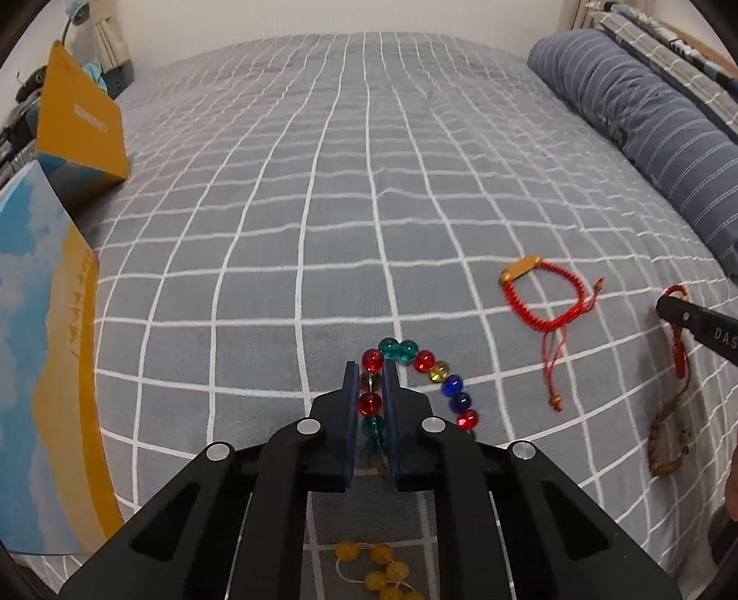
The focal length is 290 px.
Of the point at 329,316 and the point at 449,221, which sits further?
the point at 449,221

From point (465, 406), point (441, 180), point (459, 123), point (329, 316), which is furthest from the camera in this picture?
point (459, 123)

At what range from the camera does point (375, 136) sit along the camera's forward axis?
11.37 inches

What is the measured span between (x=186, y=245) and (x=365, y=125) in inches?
9.84

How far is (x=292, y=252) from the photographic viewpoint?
0.176 metres

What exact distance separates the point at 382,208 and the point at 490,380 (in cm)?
13.9

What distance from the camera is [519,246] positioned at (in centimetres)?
18.8

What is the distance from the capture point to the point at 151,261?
0.171m

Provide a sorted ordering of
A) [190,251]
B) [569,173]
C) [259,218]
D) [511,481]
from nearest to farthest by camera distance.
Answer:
[511,481]
[190,251]
[259,218]
[569,173]

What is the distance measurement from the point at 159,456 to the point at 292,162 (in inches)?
10.14

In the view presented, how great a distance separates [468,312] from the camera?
0.155 m

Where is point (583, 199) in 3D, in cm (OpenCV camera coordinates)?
(23.5, -11.1, 24.3)

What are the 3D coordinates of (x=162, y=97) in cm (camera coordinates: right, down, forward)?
(-59.0, -58.0, 51.6)

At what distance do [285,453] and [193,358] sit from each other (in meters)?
0.105

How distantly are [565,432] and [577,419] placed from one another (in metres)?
0.012

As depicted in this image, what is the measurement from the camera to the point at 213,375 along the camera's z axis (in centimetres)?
13.1

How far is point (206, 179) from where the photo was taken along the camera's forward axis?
23.6 cm

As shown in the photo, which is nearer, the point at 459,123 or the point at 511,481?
the point at 511,481

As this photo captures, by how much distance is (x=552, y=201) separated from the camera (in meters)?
0.232

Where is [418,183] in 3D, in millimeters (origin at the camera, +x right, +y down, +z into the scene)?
(42, -99, 230)

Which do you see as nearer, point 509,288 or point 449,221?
point 509,288

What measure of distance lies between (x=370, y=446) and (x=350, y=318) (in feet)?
0.214

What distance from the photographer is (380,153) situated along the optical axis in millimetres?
262
